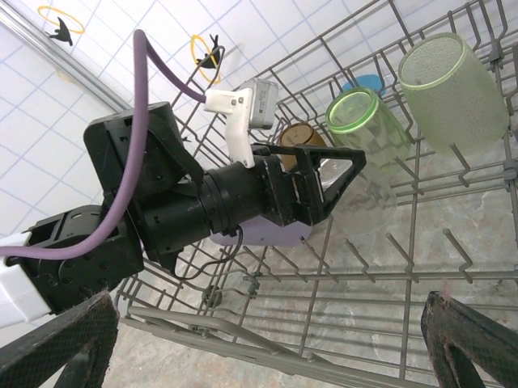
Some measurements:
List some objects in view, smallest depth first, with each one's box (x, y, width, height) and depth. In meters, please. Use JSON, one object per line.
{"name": "metal dish rack", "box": [116, 0, 402, 387], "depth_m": 0.376}
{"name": "blue plastic lid", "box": [342, 74, 44, 21], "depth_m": 0.555}

